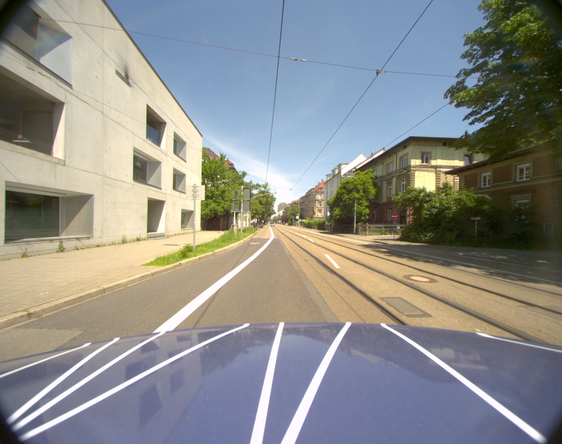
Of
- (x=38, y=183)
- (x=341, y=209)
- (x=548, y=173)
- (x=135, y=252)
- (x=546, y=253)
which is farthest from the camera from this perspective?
(x=341, y=209)

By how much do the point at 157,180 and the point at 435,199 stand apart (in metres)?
22.8

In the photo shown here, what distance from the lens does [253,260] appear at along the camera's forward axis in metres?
8.89

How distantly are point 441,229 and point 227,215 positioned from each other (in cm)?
2556

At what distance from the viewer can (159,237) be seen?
51.8 ft

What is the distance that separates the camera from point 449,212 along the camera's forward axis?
1545 cm

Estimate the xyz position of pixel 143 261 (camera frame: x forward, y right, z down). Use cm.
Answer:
(789, -553, 150)

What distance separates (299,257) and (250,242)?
7.93 m

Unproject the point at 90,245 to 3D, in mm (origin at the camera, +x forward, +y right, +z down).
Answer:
(9812, -9523, 1036)

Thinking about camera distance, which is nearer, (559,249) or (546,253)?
(546,253)

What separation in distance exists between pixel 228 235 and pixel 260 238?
4.36m

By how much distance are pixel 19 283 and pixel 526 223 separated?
83.5 feet

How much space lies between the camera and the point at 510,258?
10.0 m

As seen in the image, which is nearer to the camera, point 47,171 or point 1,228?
point 1,228

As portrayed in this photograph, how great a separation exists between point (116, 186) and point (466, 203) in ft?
76.4

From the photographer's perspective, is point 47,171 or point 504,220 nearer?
point 47,171

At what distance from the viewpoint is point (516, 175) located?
52.3ft

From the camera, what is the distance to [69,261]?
741cm

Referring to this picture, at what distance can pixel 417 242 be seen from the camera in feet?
56.7

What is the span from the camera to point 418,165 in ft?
86.7

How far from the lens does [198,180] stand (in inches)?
937

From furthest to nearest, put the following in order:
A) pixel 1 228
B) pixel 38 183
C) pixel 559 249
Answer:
pixel 559 249, pixel 38 183, pixel 1 228

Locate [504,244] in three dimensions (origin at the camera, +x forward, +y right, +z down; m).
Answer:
(13.37, 15.03, 1.38)
